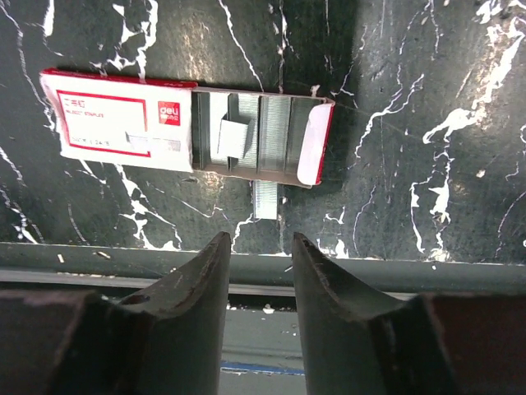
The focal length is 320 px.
What's the box's width? 0.040 metres.
How long is the box physically? 0.123 metres.
Need depth of the box from the camera. 0.142 metres.
